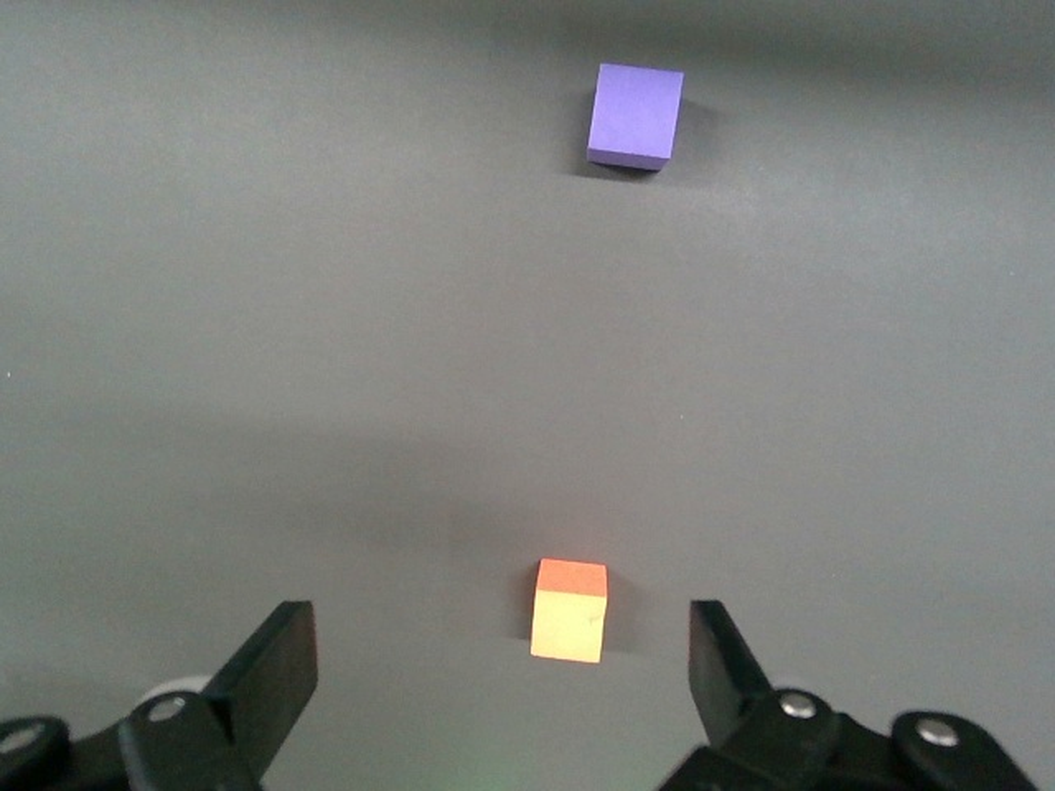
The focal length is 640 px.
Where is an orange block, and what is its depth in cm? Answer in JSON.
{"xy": [569, 610], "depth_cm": 54.5}
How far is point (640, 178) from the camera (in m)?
0.526
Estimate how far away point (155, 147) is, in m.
0.554
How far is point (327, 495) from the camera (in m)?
0.600
